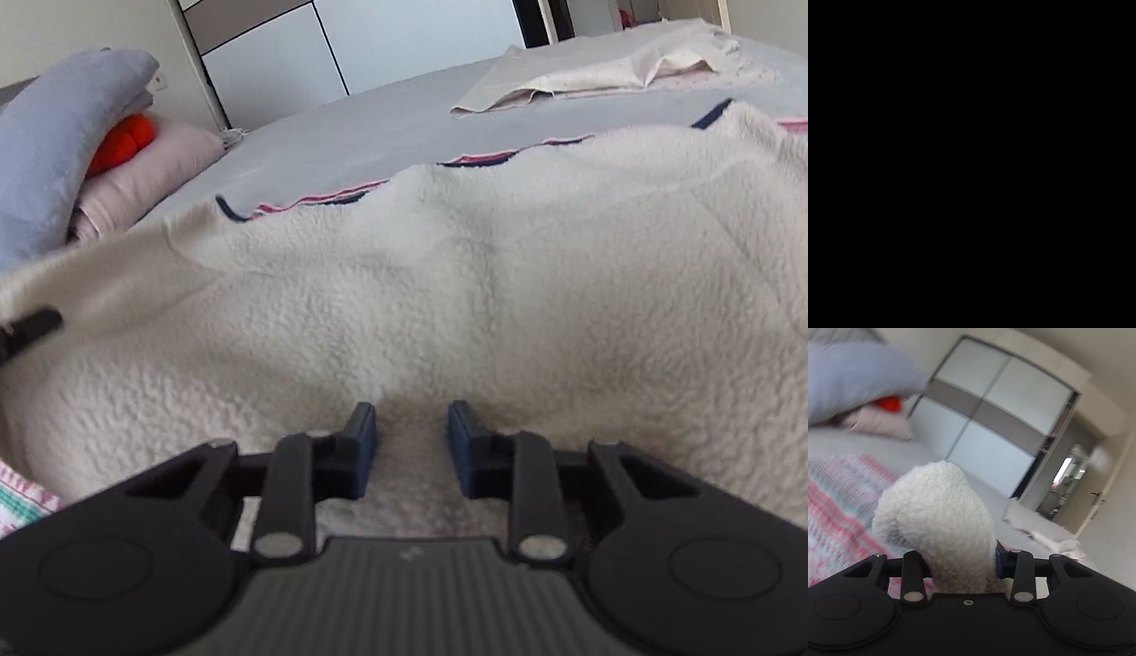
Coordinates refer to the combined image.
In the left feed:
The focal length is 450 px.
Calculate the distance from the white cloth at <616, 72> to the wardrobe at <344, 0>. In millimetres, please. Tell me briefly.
Best guess: 1633 mm.
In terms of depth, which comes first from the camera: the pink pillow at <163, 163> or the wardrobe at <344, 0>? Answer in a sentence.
The pink pillow is closer to the camera.
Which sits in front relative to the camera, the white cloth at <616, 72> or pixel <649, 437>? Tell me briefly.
Closer: pixel <649, 437>
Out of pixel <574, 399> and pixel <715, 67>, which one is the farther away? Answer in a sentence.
It would be pixel <715, 67>.
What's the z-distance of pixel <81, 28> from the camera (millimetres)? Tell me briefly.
Roughly 1196 mm.
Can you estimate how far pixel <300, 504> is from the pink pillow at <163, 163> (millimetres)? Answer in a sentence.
It's about 1187 mm.
